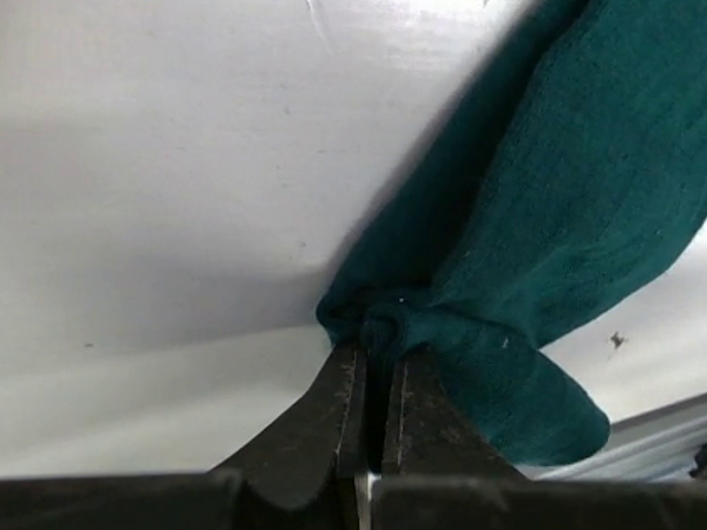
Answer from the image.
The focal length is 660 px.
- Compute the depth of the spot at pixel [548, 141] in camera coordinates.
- It's 12.7 centimeters away.
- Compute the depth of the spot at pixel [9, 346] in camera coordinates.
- It's 12.3 centimeters away.
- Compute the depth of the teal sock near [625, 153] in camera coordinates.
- It's 13.5 centimeters away.
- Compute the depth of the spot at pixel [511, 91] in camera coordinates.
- It's 12.4 centimeters away.
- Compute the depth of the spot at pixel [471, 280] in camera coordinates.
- It's 14.5 centimeters away.
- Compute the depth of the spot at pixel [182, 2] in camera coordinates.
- It's 9.1 centimeters away.
